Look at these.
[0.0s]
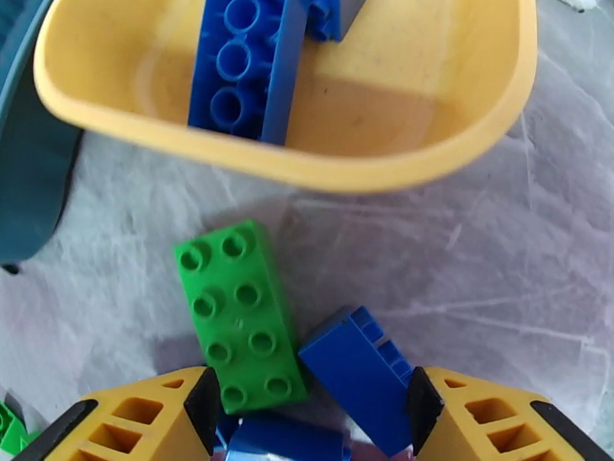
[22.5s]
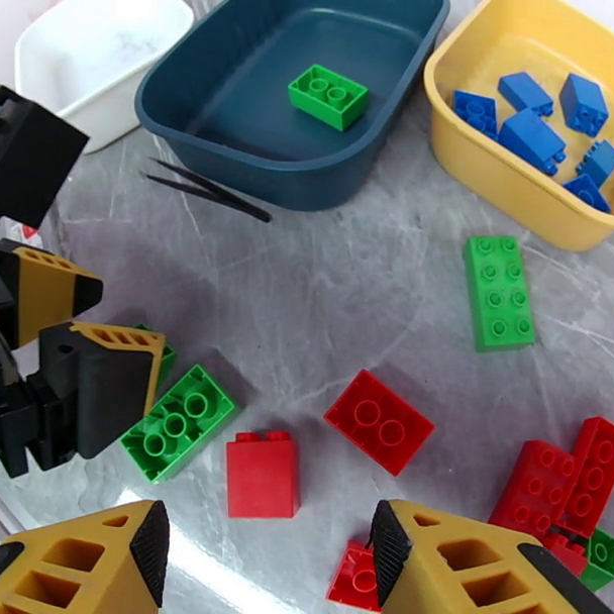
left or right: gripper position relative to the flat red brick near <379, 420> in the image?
left
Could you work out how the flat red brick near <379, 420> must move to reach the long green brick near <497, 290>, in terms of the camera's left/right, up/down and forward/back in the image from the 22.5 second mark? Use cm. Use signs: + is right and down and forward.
(+7.1, -6.5, +0.7)
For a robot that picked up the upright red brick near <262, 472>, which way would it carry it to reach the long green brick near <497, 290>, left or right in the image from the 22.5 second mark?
right
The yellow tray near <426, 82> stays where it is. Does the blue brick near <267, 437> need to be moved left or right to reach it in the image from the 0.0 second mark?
right
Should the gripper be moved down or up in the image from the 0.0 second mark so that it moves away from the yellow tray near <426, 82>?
down
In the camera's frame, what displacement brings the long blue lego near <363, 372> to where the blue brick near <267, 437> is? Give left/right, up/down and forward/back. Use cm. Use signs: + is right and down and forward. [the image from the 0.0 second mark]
(-3.1, +3.0, +0.7)
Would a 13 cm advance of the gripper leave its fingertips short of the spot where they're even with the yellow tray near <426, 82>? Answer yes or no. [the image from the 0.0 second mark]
No.
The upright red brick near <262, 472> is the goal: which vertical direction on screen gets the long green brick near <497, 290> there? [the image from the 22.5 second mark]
down
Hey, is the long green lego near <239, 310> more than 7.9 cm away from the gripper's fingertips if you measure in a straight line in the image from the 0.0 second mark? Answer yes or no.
No.
